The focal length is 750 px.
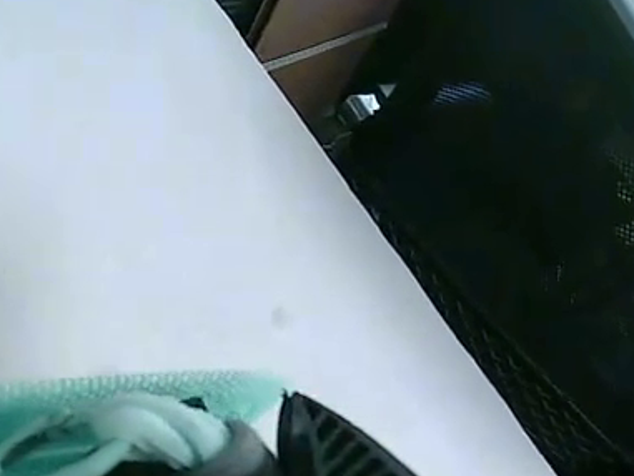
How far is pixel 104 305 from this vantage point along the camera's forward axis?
14.95 inches

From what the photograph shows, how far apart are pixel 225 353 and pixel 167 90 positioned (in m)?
0.187

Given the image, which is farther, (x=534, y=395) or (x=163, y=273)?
(x=534, y=395)

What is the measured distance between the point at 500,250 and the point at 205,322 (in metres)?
0.321

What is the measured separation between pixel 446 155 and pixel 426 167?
0.025 metres

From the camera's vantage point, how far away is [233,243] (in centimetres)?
45.3

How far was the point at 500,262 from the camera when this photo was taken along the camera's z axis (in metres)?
0.648

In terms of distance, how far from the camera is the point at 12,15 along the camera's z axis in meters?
0.452

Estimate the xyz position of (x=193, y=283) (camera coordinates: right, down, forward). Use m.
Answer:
(-0.069, 0.026, 0.419)

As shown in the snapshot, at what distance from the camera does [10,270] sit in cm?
36.2

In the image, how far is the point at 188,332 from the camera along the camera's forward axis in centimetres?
40.0

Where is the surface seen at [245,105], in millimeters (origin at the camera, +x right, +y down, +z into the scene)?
(-50, -92, 528)

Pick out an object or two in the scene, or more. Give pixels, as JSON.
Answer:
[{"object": "black mesh chair", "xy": [604, 228]}]

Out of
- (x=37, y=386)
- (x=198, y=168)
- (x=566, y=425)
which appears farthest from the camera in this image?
(x=566, y=425)

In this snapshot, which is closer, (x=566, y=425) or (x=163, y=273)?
(x=163, y=273)

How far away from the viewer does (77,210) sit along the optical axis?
0.402 meters

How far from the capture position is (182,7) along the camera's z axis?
0.547 meters
